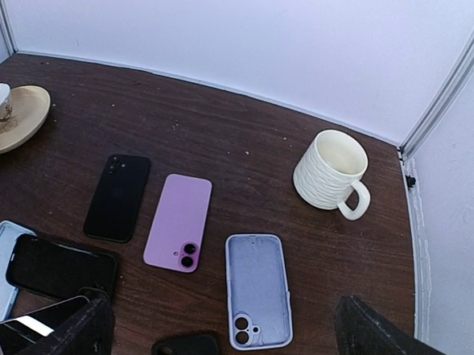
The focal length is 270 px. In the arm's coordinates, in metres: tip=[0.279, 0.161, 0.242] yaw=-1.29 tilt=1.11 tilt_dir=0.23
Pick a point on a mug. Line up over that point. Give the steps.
Mug: at (331, 173)
Spot straight below the gripper: (205, 347)
Error right in the image ≈ 0.165 m
Error up in the image ≈ 0.206 m
Image right, in the arm's axes = (cos(yaw), sin(yaw)) = (cos(-1.29), sin(-1.29)) = (0.277, -0.961)
Image up, in the arm's axes = (-sin(yaw), cos(yaw)) = (0.961, 0.277)
Move = error right · image right + error up · image up = 0.165 · (0.277, -0.961) + 0.206 · (0.961, 0.277) = (0.244, -0.102) m
Target = tip + move = (0.279, 0.161) + (0.244, -0.102) = (0.523, 0.059) m
Distance to move = √(0.244² + (-0.102)²) = 0.264 m
Lined up already (within 0.02 m)? 0.264 ≥ 0.02, so no
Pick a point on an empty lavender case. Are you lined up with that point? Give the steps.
Empty lavender case: at (258, 290)
Spot straight below the gripper: (205, 347)
Error right in the image ≈ 0.067 m
Error up in the image ≈ 0.072 m
Image right, in the arm's axes = (cos(yaw), sin(yaw)) = (cos(-1.29), sin(-1.29)) = (0.277, -0.961)
Image up, in the arm's axes = (-sin(yaw), cos(yaw)) = (0.961, 0.277)
Move = error right · image right + error up · image up = 0.067 · (0.277, -0.961) + 0.072 · (0.961, 0.277) = (0.088, -0.044) m
Target = tip + move = (0.279, 0.161) + (0.088, -0.044) = (0.367, 0.117) m
Distance to move = √(0.088² + (-0.044)²) = 0.098 m
Lined up (within 0.02 m)? 0.098 ≥ 0.02, so no
